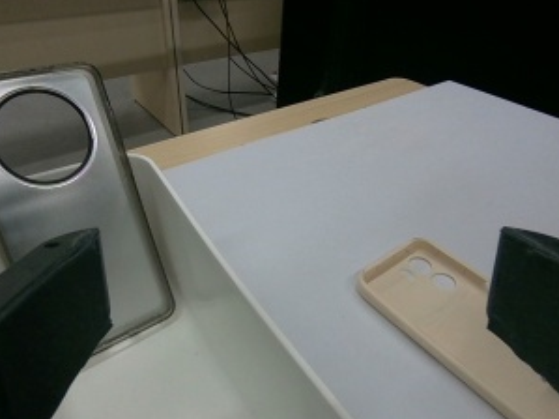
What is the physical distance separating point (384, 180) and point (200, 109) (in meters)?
1.739

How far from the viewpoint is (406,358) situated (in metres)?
0.253

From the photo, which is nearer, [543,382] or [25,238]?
[25,238]

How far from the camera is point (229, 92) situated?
2126mm

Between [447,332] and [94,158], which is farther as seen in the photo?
[447,332]

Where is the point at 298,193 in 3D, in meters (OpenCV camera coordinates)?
(0.018, -0.015, 0.392)

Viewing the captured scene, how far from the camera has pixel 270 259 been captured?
12.49 inches

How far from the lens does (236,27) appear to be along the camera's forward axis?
1681 mm

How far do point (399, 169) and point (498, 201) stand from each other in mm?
99

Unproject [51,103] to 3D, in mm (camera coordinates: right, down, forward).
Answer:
(-1214, -562, 2098)

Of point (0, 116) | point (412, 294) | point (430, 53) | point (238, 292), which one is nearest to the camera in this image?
point (238, 292)

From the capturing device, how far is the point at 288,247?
0.329 meters

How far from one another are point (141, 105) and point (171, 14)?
667mm

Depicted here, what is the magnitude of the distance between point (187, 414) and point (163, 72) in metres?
1.686

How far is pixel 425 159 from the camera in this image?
456 mm

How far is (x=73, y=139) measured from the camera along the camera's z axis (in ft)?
5.931

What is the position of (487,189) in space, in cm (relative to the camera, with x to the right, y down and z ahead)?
(20.8, -2.0, 41.3)

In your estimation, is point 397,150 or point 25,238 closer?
point 25,238

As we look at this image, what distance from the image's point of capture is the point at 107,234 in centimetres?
24.0

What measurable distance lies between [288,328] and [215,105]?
1.910 meters

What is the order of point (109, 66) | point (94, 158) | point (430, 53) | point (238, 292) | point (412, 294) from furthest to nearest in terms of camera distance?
point (109, 66)
point (430, 53)
point (412, 294)
point (94, 158)
point (238, 292)

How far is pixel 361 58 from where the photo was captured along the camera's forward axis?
1.485m

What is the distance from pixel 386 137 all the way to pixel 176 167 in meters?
0.251
